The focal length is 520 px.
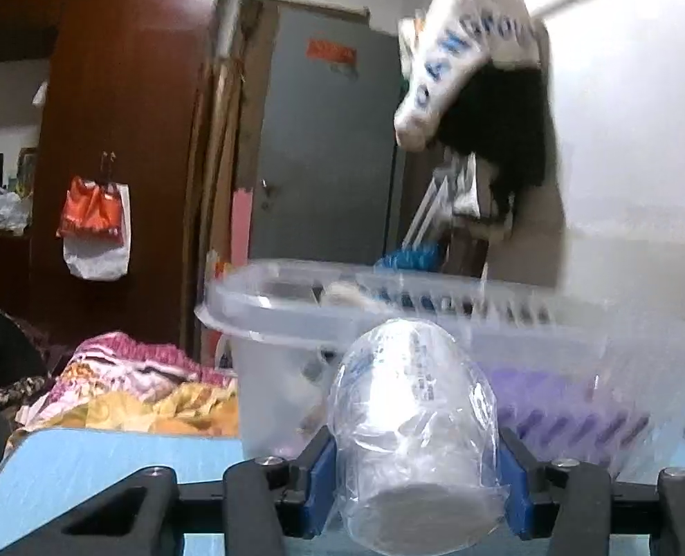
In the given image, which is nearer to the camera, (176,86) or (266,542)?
(266,542)

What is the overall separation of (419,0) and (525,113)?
1.584 m

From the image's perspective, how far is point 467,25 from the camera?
124.0 centimetres

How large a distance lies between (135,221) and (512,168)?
167.2 centimetres

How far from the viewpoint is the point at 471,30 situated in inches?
49.03

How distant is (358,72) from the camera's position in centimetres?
267.6

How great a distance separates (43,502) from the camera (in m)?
0.235

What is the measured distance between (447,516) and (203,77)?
2.451 m

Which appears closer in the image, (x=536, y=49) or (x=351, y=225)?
(x=536, y=49)

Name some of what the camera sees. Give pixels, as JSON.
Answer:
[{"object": "clear slotted basket", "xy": [484, 315]}]

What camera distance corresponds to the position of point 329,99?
8.740ft

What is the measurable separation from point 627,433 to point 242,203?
260.7cm

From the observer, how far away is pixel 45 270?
2.167 m

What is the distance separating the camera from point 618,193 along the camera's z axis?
1.098 meters

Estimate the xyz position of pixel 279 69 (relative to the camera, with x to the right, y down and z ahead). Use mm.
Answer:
(-359, -1105, 2575)

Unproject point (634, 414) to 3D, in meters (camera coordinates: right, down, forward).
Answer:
(0.148, 0.069, 0.226)

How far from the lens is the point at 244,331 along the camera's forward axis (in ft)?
0.685

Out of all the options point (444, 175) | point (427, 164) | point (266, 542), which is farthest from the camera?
point (427, 164)
